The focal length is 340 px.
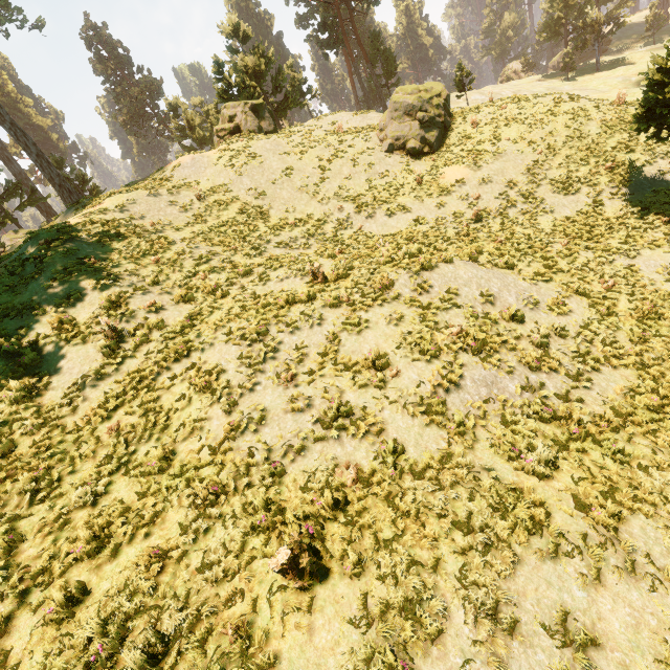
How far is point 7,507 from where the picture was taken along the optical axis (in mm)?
6461

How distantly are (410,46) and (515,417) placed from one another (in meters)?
91.3

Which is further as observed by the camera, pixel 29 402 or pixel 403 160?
pixel 403 160

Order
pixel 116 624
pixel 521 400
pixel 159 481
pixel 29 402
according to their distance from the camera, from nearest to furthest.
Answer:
1. pixel 116 624
2. pixel 159 481
3. pixel 521 400
4. pixel 29 402

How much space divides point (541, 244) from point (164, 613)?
16.7 metres

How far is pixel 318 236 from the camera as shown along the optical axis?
16812 millimetres

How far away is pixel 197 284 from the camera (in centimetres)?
1291

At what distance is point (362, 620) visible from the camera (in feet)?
14.9

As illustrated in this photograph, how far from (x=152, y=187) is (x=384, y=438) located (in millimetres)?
18790

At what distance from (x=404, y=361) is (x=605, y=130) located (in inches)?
800

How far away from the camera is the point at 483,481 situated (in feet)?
20.1

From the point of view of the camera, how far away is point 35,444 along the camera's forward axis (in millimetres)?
7598

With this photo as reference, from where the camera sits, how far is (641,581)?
193 inches

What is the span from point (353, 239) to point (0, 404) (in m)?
13.9

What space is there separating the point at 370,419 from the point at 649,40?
91.7 m

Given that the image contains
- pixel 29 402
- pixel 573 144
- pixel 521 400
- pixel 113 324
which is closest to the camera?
pixel 521 400

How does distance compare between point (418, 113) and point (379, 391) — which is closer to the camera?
point (379, 391)

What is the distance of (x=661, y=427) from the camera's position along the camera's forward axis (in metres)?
7.43

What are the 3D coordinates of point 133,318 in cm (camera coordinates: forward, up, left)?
(1080, 52, 650)

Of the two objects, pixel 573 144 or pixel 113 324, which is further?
pixel 573 144

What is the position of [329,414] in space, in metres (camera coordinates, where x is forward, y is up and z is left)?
(7.50, -1.77, 0.13)

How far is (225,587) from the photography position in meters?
5.09

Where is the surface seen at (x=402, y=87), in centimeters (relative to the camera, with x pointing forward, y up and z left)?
(1997, 1476, -402)
